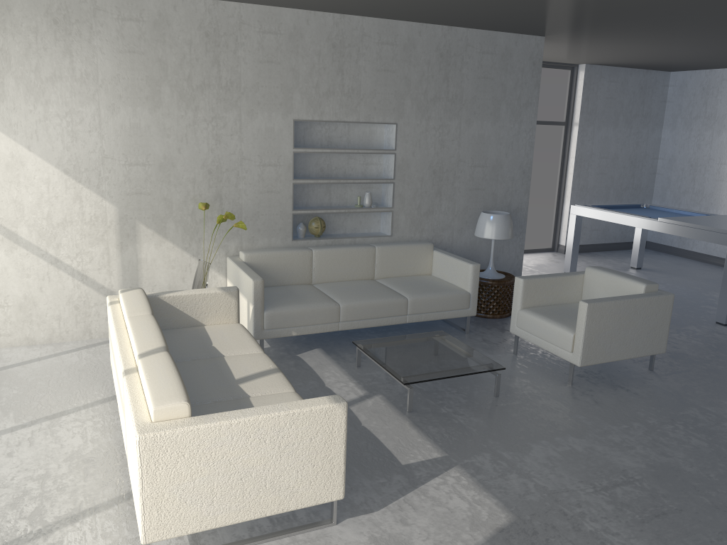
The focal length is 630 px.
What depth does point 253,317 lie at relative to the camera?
4387 mm

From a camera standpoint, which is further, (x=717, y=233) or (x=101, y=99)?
(x=717, y=233)

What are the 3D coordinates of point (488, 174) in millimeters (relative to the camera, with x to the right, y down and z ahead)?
(1178, -917, 5917)

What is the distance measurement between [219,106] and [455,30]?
7.09ft

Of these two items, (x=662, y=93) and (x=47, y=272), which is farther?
(x=662, y=93)

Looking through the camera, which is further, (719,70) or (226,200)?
(719,70)

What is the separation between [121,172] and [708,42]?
17.4 feet

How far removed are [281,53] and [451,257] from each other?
2.14 metres

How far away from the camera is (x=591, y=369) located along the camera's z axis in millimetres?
4534

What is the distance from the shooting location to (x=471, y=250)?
6.03 m

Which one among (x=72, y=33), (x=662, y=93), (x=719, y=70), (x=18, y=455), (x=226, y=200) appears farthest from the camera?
(x=662, y=93)

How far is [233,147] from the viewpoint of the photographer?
488 cm

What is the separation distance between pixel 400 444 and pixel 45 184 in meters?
3.05

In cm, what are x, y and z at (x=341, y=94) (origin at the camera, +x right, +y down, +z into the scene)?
(-18, -146, 514)

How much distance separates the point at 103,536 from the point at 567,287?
359cm

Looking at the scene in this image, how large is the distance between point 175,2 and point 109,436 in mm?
3016

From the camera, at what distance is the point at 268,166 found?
16.5 ft

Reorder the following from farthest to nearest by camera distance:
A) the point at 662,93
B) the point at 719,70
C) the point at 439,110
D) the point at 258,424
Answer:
the point at 662,93, the point at 719,70, the point at 439,110, the point at 258,424

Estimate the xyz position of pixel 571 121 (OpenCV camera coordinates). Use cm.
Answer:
(277, -201, 837)

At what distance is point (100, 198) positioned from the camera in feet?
15.0

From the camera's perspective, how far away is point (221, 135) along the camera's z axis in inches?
190

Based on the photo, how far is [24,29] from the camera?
4.14 metres

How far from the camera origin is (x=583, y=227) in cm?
872
